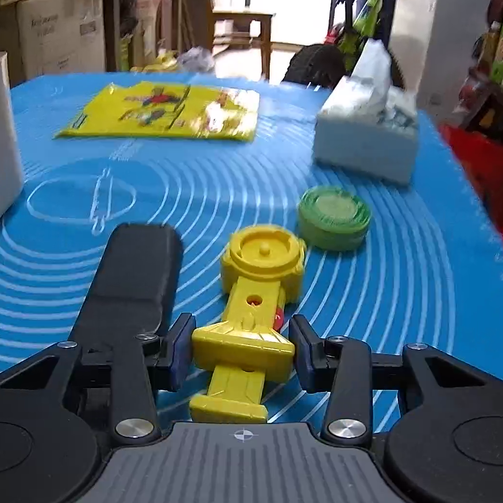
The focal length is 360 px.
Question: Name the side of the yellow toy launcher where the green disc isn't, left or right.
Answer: Left

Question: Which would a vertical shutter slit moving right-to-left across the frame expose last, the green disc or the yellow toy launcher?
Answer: The yellow toy launcher

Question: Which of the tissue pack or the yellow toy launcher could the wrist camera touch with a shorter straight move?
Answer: The yellow toy launcher

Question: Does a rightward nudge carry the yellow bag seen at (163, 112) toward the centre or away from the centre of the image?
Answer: Toward the centre

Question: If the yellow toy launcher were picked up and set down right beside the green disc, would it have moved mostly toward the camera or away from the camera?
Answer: Away from the camera

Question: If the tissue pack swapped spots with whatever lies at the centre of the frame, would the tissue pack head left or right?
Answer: Left

